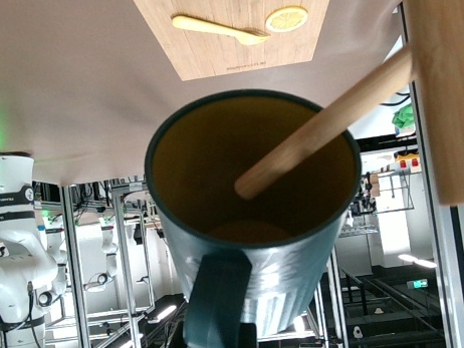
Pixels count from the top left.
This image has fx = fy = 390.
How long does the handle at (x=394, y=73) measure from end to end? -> 7.6 cm
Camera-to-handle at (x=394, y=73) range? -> 11.2 cm
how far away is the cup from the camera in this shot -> 12.7 cm
